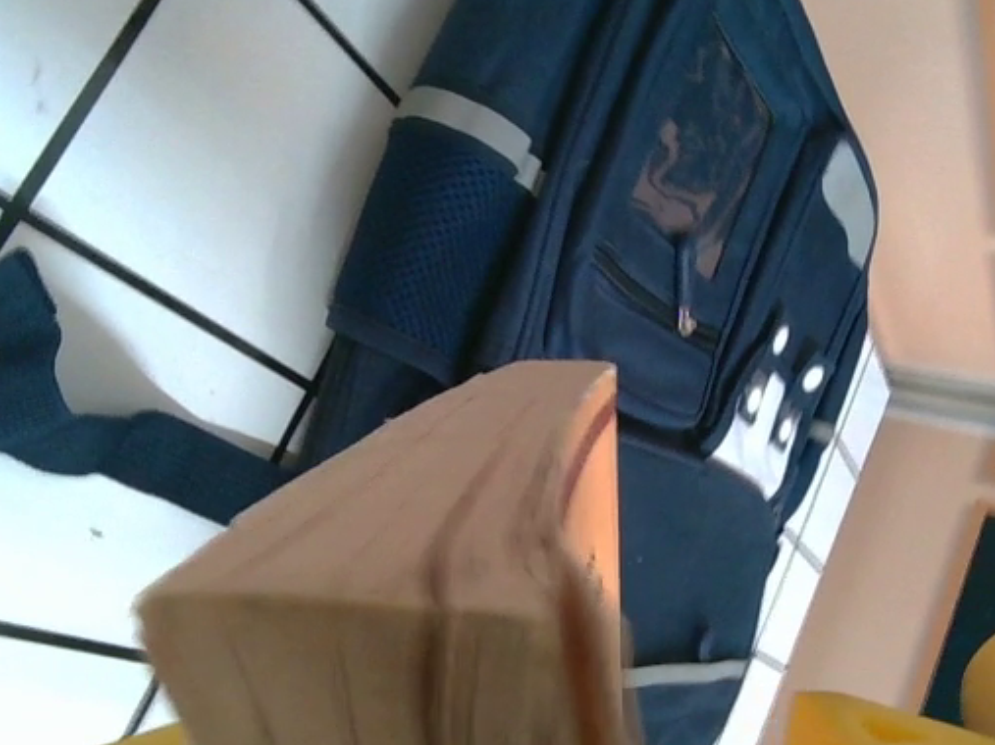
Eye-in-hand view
Should someone behind the camera, looking the same way, grab the pocket zip near (705, 338) with their right or left hand to avoid reaching across their body?
1: right
2: left
=> 1
Which way, right or left in the image, would the pocket zip near (705, 338) be shoved if the dark strap near (152, 451) were pushed straight into it?
1: left
2: right
=> 2
Which vertical edge of the picture, left or right, is nearest to the dark strap near (152, 451)?
1: right
2: left
=> 2
